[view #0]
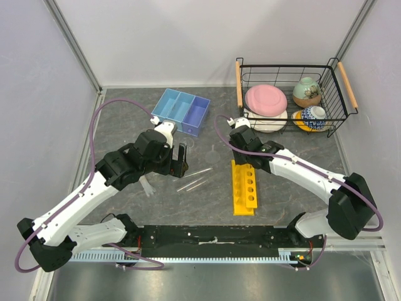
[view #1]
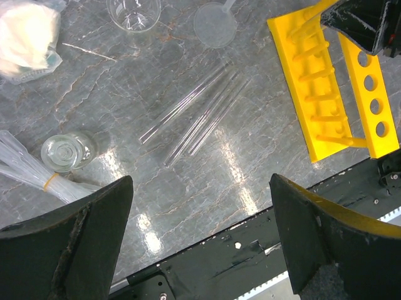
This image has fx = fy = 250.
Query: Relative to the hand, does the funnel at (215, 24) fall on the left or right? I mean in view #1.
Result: right
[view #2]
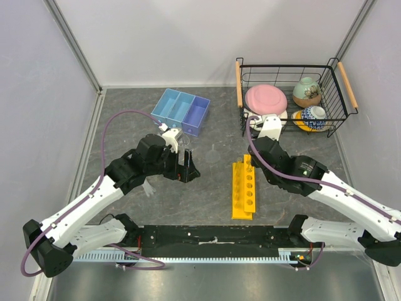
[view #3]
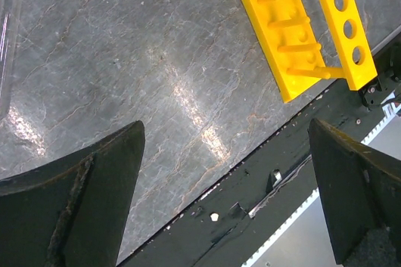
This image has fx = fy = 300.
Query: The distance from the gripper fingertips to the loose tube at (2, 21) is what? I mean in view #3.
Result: 23.4 cm
